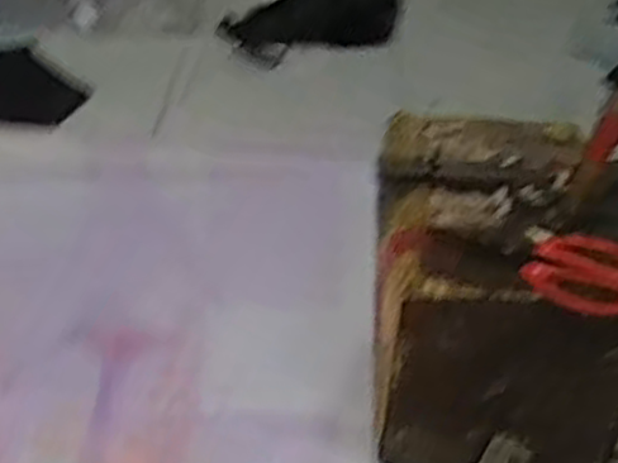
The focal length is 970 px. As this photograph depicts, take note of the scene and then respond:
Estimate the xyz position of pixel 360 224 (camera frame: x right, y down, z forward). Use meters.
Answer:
(0.057, -0.008, 1.074)

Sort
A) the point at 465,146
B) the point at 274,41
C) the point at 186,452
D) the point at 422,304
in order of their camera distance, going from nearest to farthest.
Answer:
1. the point at 422,304
2. the point at 186,452
3. the point at 465,146
4. the point at 274,41

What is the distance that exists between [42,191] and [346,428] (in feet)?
1.344

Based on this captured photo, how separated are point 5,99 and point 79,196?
0.943 meters

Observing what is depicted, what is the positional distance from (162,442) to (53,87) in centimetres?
105.2

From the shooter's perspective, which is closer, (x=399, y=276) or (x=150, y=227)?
(x=399, y=276)

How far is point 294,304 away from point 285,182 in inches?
5.64

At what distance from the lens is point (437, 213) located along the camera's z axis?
100.6 centimetres

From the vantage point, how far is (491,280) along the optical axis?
90.2 cm

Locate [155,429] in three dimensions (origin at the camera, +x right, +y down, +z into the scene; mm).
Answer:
(-156, 201, 974)

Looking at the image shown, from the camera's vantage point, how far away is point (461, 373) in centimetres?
93.4

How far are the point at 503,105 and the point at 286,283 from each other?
4.820 feet

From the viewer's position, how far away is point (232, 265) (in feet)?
3.555

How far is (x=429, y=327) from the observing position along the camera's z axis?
89.3 cm

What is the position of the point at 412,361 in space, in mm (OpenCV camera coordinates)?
(99, 124, 927)

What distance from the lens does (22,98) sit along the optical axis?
6.167 feet

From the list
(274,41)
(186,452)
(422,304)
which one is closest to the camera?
(422,304)

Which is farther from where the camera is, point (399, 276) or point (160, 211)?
point (160, 211)

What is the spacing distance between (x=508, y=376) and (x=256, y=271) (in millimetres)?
310

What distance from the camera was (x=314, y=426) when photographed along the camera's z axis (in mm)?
1004

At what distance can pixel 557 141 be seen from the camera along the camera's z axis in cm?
116.7

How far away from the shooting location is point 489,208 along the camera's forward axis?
1034mm

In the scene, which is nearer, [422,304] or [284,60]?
[422,304]
